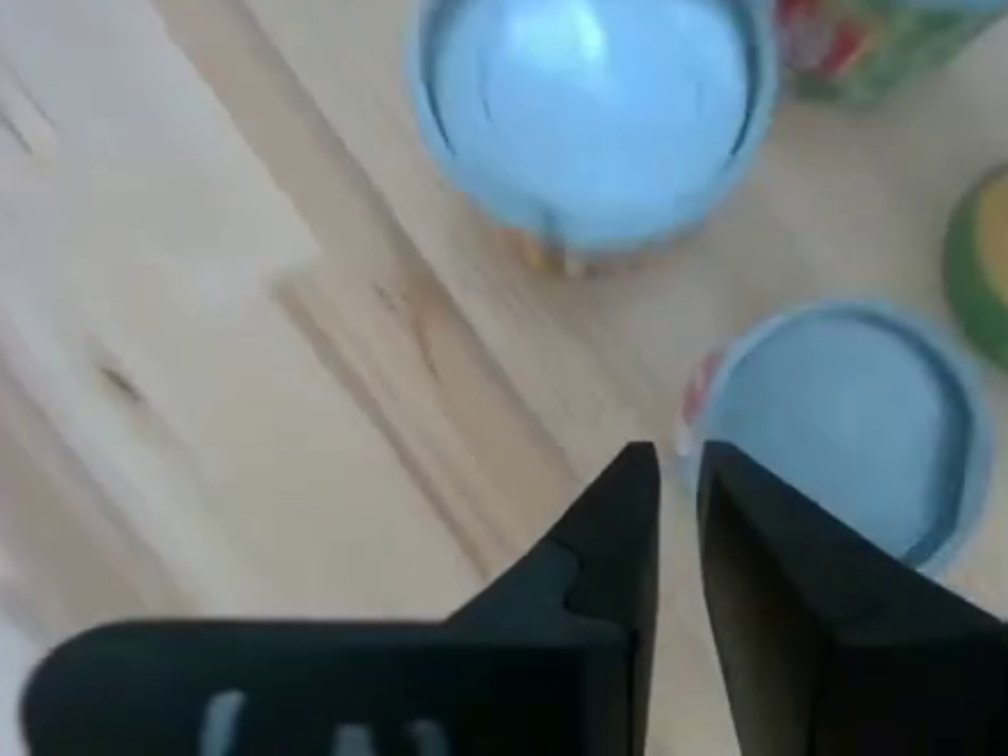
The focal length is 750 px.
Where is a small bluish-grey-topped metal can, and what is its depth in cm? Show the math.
Position in the image: (592, 53)
Edges: (415, 104), (772, 104)
Apparent size = 772 − 415 = 357 px
True size ≈ 6.4 cm
Depth = focal length × true size / apparent size = 750 × 6.4 / 357 = 13.4 cm
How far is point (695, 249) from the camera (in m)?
0.192
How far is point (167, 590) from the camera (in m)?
0.226
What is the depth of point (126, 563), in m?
0.225
